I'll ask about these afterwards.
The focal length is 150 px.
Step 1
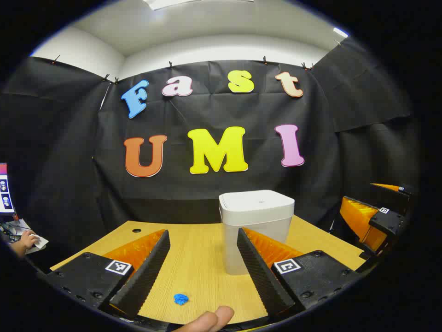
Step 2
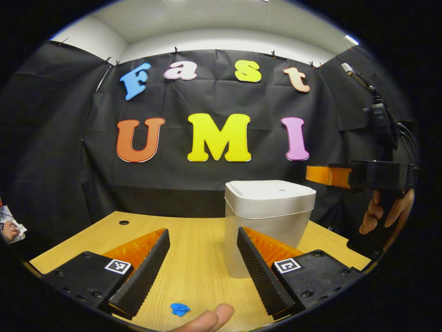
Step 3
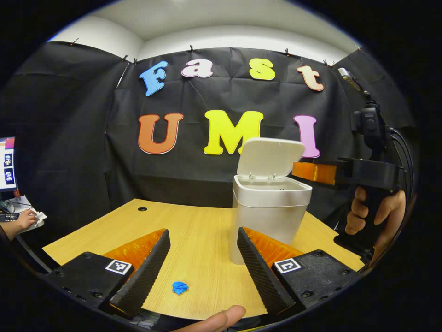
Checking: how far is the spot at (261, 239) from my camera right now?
11.8 centimeters

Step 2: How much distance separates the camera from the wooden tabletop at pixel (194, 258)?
37.8 centimeters

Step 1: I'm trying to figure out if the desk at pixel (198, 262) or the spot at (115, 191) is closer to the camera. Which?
The desk at pixel (198, 262)

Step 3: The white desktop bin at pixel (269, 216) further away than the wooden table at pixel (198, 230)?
No

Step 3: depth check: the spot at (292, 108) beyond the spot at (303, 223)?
Yes

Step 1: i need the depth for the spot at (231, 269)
33.1 centimeters

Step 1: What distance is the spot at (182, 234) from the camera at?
63.8 centimeters

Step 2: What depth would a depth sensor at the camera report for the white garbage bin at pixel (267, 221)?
25.2 centimeters

